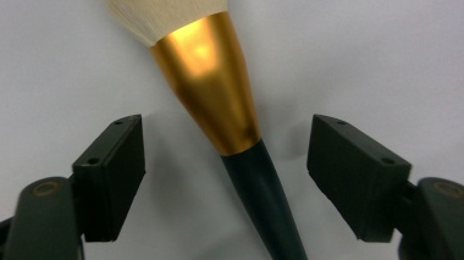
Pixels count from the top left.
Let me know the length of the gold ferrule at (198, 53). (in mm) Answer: 43 millimetres.
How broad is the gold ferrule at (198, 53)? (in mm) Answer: 23 millimetres.
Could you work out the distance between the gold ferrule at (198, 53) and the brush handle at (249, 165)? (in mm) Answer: 40 millimetres.
